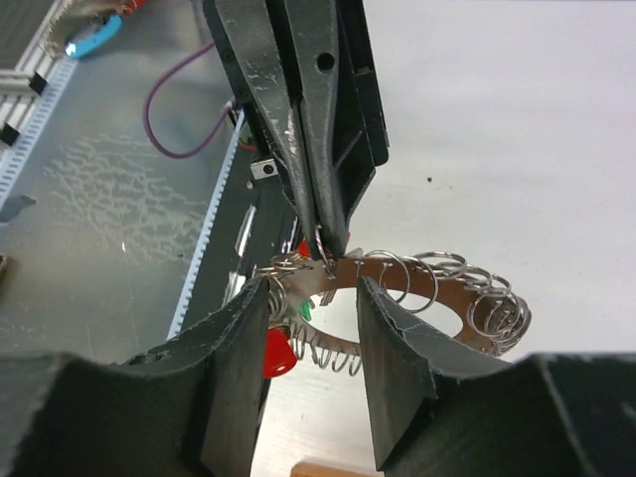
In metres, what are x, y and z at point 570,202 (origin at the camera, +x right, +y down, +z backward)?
(0.310, -0.046, -0.471)

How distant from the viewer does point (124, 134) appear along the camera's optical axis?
0.605 m

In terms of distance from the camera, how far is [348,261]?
0.584 feet

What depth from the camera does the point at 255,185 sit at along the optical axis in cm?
53.7

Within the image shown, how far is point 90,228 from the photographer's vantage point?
55.0 cm

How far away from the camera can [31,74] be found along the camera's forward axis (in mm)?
656

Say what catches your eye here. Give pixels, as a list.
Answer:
- keyring (437, 285)

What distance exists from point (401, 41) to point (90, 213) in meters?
0.537

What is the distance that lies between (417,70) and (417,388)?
23.68 inches

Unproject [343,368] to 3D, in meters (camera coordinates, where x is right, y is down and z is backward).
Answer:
(0.029, 0.145, -0.438)

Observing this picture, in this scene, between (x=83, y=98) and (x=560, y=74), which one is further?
(x=83, y=98)

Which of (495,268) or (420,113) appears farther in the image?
(420,113)

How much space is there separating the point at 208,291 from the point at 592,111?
55.8cm

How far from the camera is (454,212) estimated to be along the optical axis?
48.8 cm

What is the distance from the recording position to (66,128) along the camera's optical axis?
0.627 m

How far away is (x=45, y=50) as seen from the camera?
0.708 metres

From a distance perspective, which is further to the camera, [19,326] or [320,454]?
[19,326]

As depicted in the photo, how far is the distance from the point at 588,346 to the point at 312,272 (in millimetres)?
387
